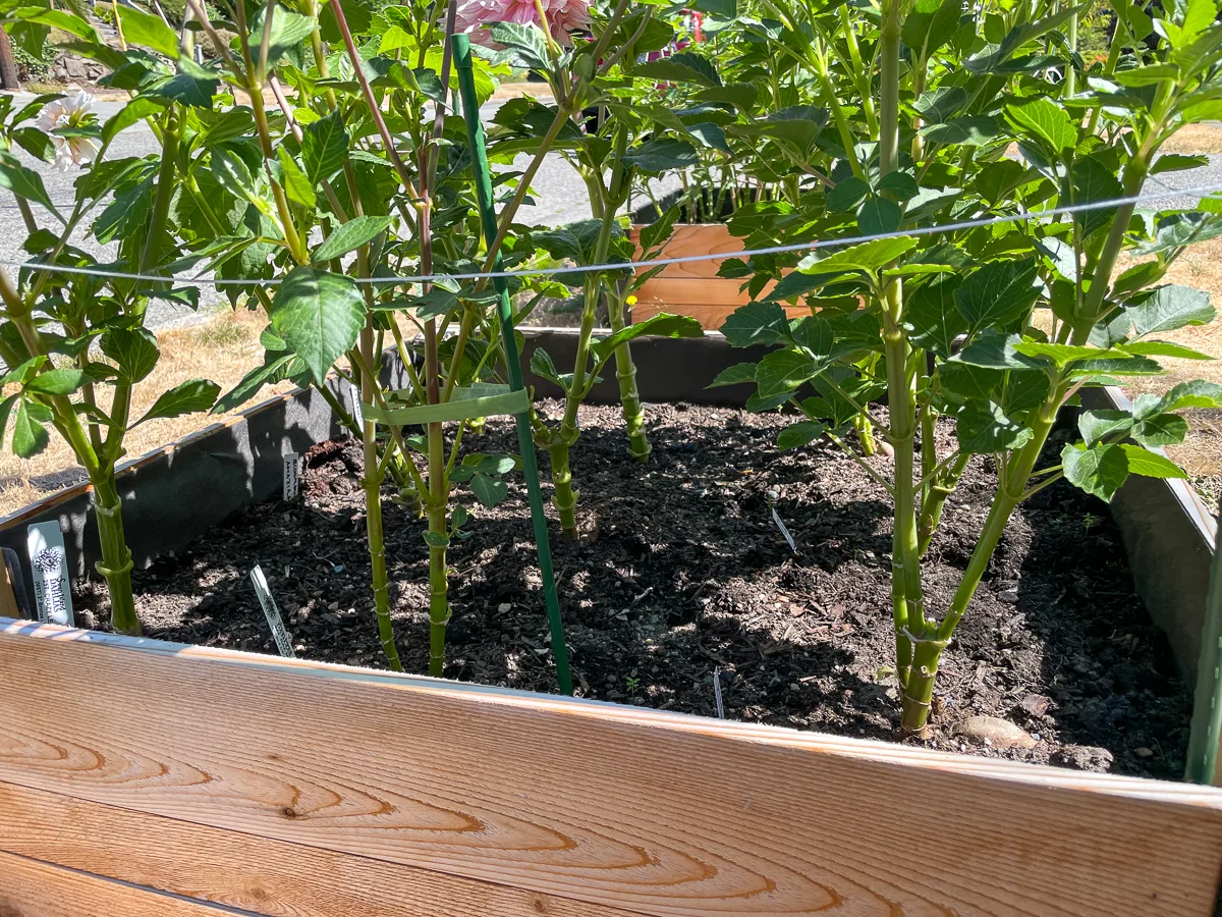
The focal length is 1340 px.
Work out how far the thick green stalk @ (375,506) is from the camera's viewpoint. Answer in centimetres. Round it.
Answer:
about 111 centimetres
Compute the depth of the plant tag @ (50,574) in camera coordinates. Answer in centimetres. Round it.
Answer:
about 119 centimetres
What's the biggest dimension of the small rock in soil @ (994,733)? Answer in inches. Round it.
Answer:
about 3 inches
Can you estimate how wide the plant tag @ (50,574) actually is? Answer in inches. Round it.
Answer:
about 1 inch
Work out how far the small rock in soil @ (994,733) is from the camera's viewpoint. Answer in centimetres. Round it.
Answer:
about 111 centimetres
